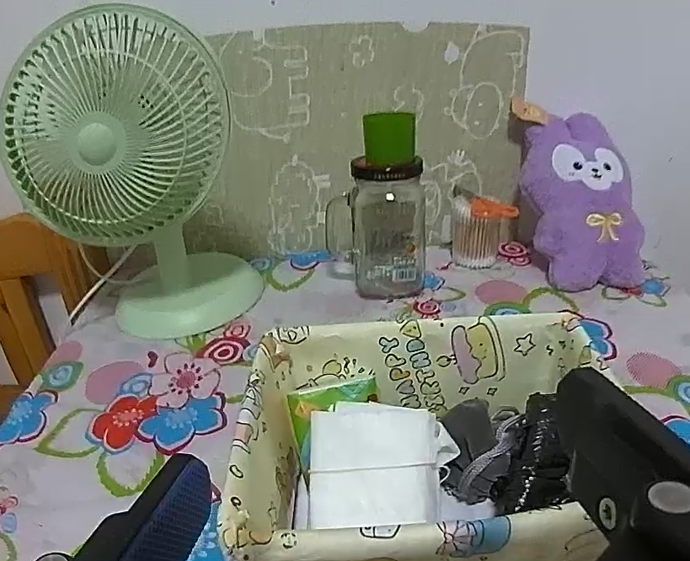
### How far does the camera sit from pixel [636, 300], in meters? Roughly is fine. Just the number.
0.50

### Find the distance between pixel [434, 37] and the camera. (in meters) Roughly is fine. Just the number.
0.55

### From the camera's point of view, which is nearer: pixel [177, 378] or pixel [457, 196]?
pixel [177, 378]

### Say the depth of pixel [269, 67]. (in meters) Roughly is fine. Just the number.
0.57

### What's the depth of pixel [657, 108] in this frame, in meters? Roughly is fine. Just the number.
0.58

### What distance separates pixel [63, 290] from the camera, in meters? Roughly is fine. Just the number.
0.63

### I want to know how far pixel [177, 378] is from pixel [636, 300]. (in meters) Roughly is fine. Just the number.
0.47

